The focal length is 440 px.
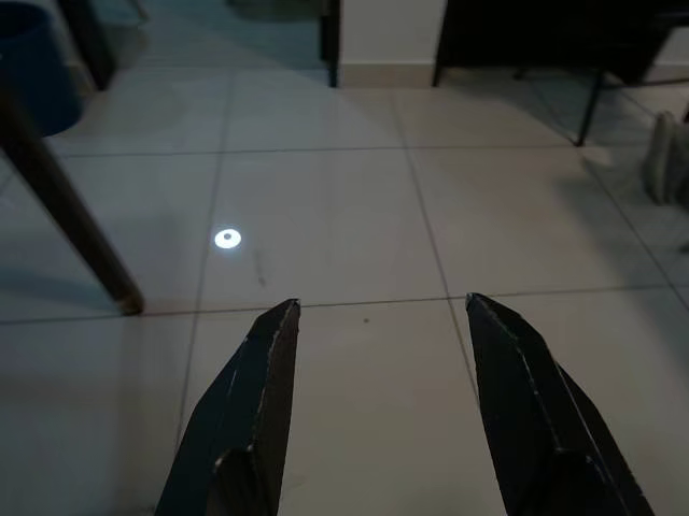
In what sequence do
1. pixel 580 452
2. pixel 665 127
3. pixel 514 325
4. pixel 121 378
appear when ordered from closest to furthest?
1. pixel 580 452
2. pixel 514 325
3. pixel 121 378
4. pixel 665 127

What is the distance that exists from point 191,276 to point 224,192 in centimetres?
26.4

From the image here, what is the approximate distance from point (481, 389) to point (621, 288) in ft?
3.496

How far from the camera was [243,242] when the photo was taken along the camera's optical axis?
1.023 metres

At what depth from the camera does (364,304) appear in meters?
0.935

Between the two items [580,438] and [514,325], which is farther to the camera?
[514,325]

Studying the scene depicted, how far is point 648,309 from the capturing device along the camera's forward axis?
0.959m

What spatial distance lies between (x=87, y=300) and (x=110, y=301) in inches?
1.78

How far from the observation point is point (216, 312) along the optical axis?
0.908 m

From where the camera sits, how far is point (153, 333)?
0.874 meters

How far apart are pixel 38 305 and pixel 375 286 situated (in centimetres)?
69.4

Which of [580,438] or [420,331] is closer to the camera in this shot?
[580,438]

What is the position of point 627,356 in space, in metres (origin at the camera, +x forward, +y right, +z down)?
(0.882, 0.558, 0.200)

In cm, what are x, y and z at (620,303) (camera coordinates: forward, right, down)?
(96.3, 59.6, 10.3)

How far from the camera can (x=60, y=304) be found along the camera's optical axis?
0.900 metres

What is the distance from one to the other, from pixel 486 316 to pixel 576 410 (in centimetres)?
3.2

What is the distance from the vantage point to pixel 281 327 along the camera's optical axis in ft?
0.307

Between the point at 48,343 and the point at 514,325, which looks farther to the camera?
the point at 48,343

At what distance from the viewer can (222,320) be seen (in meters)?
0.896

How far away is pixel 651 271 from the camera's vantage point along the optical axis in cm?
103.1

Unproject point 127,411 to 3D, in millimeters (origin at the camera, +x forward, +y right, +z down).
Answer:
(793, -397, 279)

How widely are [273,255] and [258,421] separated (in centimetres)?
94.8

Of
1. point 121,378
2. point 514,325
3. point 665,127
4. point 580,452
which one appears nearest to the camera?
point 580,452
